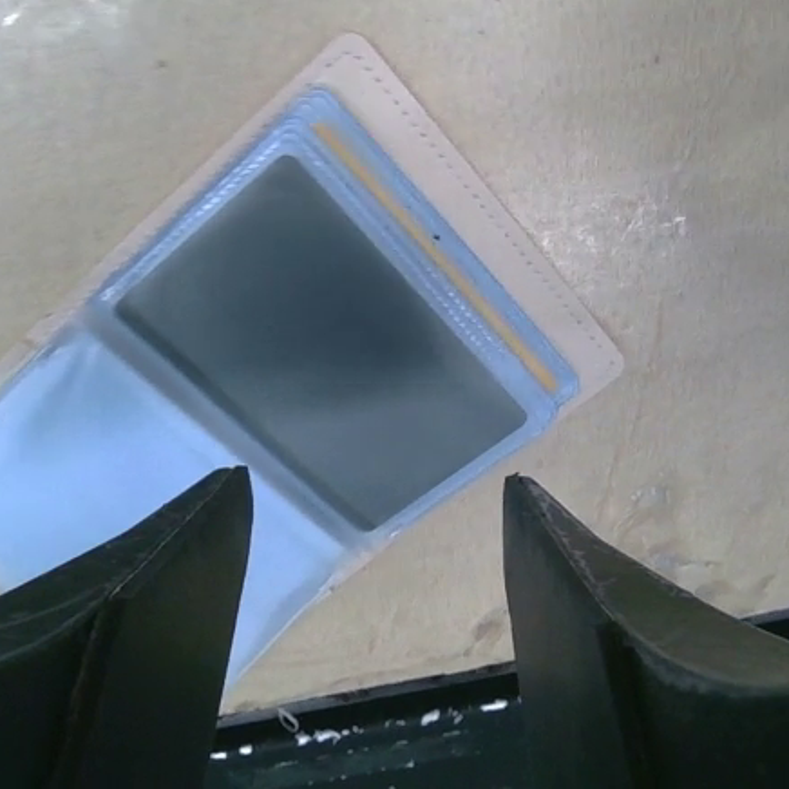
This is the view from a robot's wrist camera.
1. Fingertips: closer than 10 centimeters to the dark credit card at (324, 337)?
yes
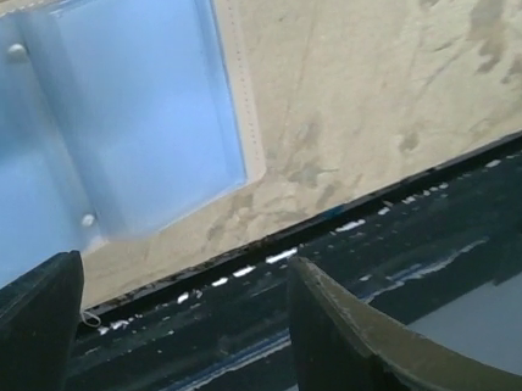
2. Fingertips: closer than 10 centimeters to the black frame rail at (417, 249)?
no
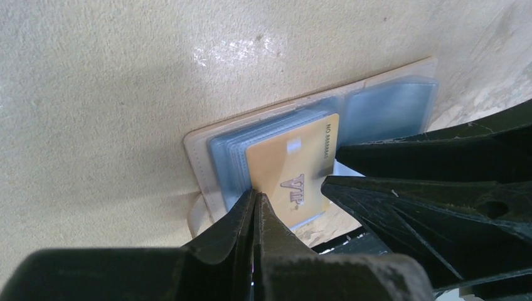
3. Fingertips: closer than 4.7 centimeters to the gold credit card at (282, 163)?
yes
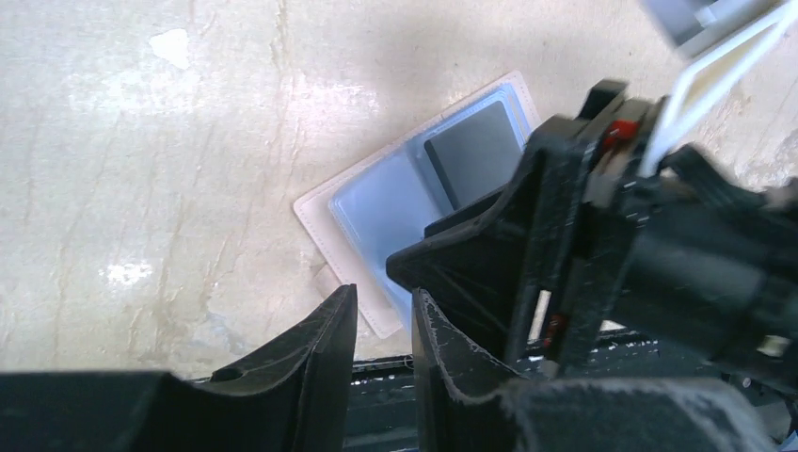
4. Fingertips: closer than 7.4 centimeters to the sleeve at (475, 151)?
no
